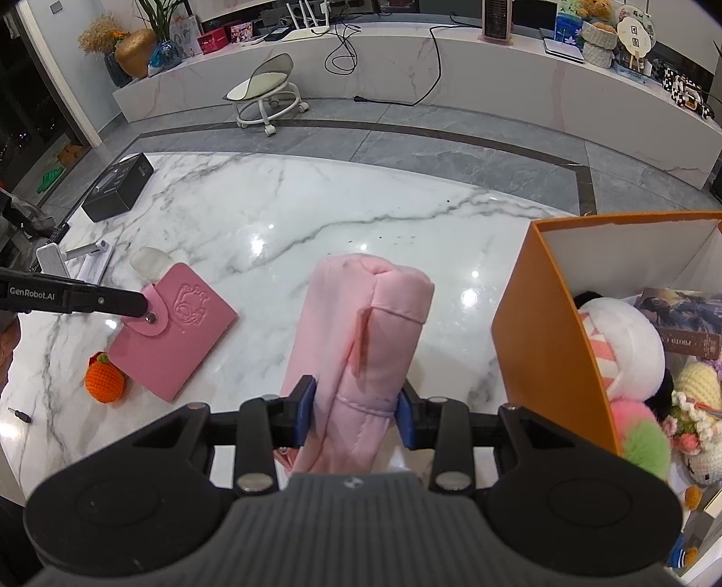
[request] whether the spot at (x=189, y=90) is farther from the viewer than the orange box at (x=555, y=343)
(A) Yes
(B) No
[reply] A
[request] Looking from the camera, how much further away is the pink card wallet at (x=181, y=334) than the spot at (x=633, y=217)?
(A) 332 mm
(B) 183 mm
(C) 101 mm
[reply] C
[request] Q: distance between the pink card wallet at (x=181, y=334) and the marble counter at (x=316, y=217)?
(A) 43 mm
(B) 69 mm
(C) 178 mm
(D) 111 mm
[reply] C
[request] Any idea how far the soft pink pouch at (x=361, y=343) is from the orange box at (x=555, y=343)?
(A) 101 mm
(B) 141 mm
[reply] A
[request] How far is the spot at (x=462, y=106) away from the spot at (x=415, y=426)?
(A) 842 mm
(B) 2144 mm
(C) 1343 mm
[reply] C
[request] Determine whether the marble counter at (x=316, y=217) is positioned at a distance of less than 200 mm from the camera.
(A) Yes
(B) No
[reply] B
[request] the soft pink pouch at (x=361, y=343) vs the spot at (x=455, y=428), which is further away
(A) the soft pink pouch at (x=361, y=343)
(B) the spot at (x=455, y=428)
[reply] A
